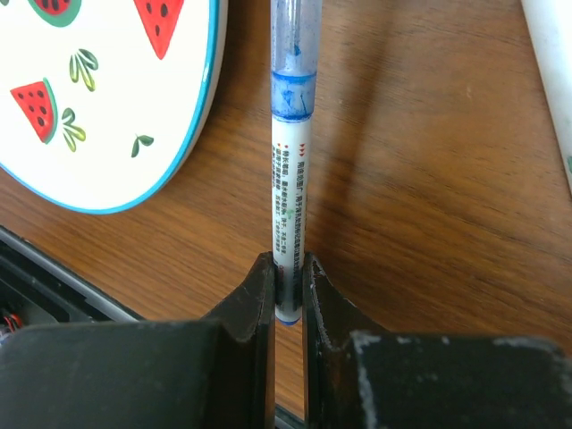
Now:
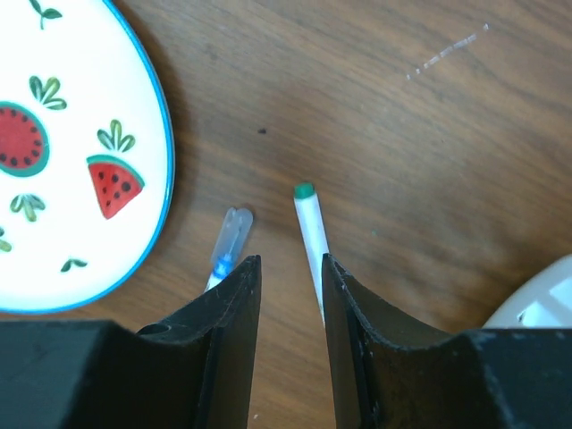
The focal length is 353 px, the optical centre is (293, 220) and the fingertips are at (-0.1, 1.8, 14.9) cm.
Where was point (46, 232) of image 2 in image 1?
[108, 103]
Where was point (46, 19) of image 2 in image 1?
out of view
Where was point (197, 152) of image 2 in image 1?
out of view
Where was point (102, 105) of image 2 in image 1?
out of view
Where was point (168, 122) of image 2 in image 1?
out of view
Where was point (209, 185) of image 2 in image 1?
out of view
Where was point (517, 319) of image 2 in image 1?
out of view
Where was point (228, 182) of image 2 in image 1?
out of view
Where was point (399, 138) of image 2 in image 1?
out of view
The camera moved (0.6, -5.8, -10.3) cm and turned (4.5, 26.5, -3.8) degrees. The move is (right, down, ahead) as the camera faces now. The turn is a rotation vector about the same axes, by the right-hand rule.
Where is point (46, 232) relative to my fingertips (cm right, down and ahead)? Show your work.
In image 1: (108, 103)
Lens distortion: small
Corrected for the turn = (108, 103) rotated by (-4.5, -26.5, 3.8) degrees = (-168, 60)
Shift in x = -168 − 46 = -214 px
Pixels from centre = -168 − 293 = -461 px
Depth = (focal length × move right − pixels from centre × move ahead) / shift = (353 × 0.6 − (-461) × (-10.3)) / (-214) = (211.8 − 4748.3) / (-214) = -4536.5 / (-214) = 21.2 cm
Right of the camera ≈ -15.1 cm
Down from the camera ≈ 0.8 cm
From the fingertips = (right, down, depth) − fingertips = (-15.1, 0.8, 21.2) − (-0.1, 1.8, 14.9) = (-15.0, -1.0, 6.3) cm
Would closing now pinch that exact spot? no
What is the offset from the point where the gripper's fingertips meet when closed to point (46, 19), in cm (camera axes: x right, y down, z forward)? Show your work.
In image 1: out of view, so can't triangulate
Depth by eye ≈ 17.4 cm
Right of the camera ≈ -12.4 cm
Down from the camera ≈ -10.1 cm
From the fingertips = (right, down, depth) − fingertips = (-12.4, -10.1, 17.4) − (-0.1, 1.8, 14.9) = (-12.3, -11.9, 2.5) cm
Would closing now pinch that exact spot? no
